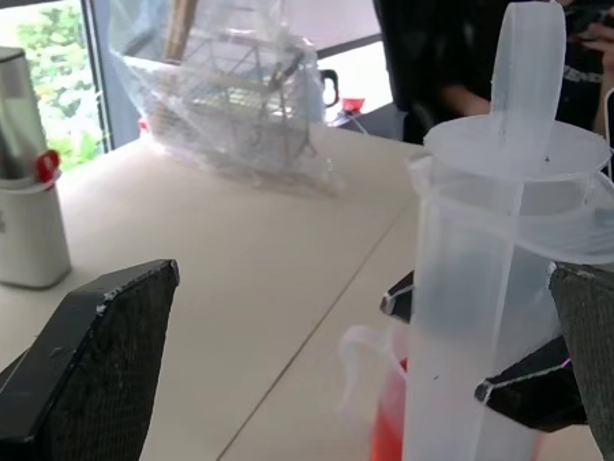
does the camera sit more than 0.06 meters from pixel (534, 244)
Format: JSON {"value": true}
does the camera sit more than 0.07 meters from pixel (468, 292)
Format: JSON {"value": true}
does the camera sit more than 0.26 meters from pixel (281, 0)
Format: JSON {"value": true}
does the camera sit more than 0.04 meters from pixel (75, 353)
Format: JSON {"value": true}
does the camera sit more than 0.4 meters from pixel (208, 85)
Format: JSON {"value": true}
does the camera sit more than 0.48 meters from pixel (221, 171)
Format: JSON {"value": true}
What depth does the camera see pixel (89, 77) at in metres? No need to be exact. Format: JSON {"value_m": 1.04}
How far apart are pixel (468, 292) and pixel (281, 0) in real space, point to point in metres? No need to be exact. Format: JSON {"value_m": 0.45}
